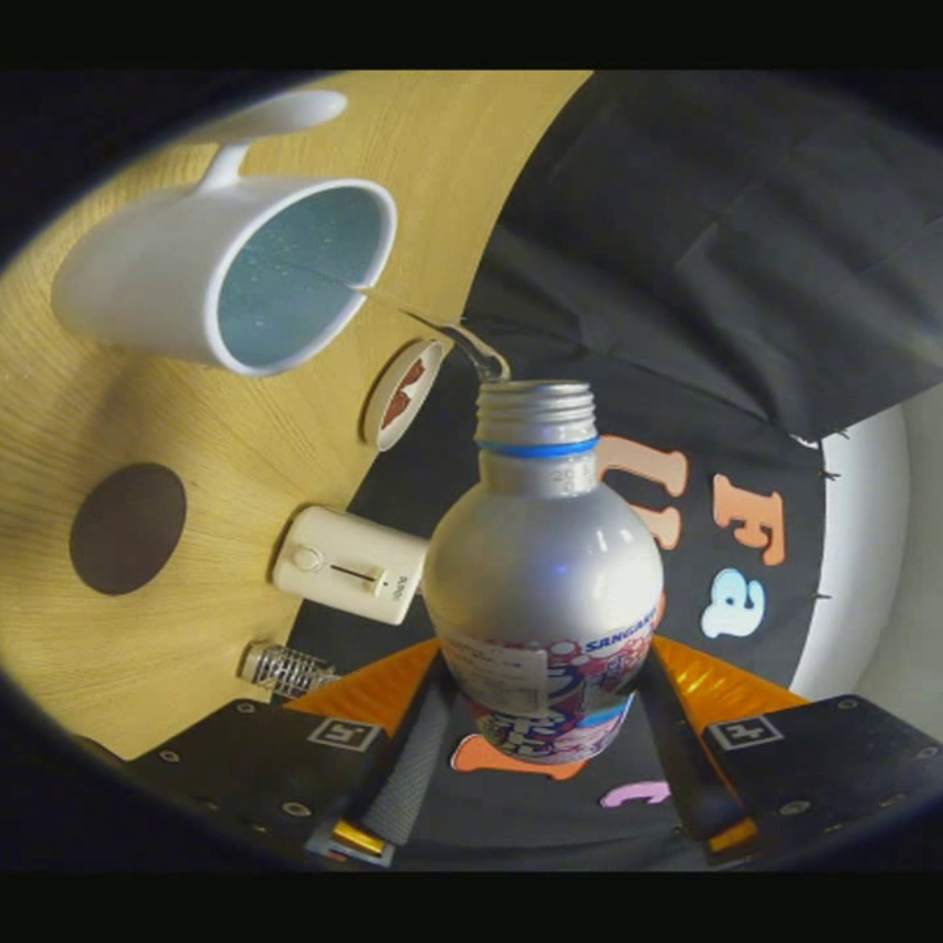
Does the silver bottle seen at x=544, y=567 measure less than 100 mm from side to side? yes
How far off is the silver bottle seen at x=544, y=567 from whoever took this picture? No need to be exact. 4 in, roughly.
